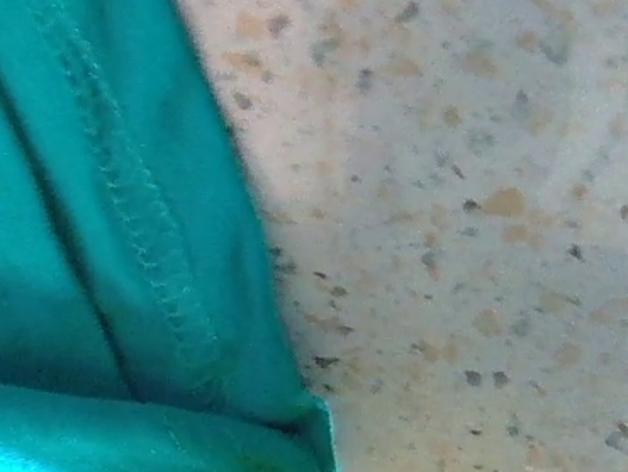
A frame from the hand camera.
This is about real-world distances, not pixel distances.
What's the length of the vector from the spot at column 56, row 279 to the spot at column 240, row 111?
0.034 meters
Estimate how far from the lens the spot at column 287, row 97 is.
0.079 meters
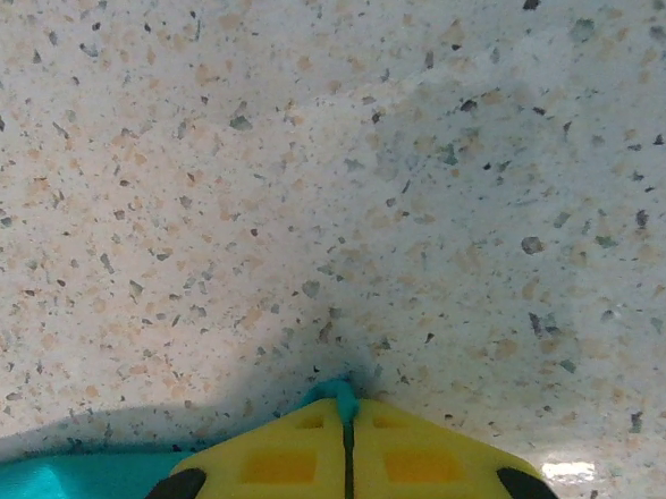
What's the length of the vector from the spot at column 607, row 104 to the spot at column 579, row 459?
0.066 meters
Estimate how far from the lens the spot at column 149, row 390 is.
0.105 meters
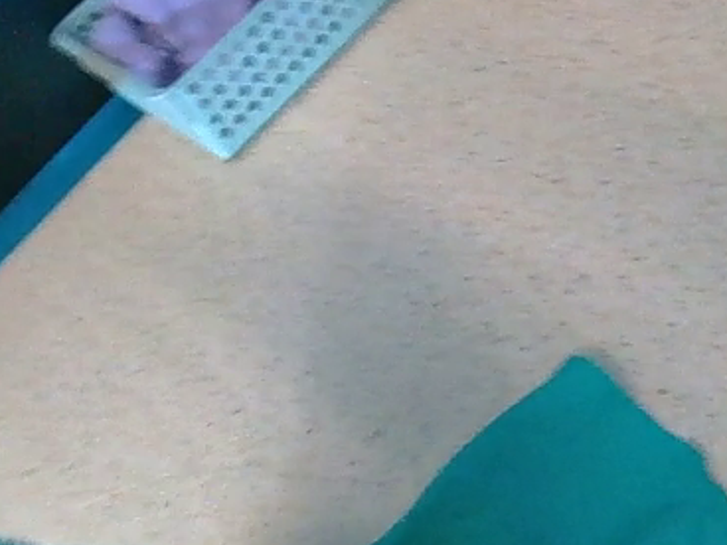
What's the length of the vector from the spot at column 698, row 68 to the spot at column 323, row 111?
0.260 meters
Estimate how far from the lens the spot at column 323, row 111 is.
0.595 meters
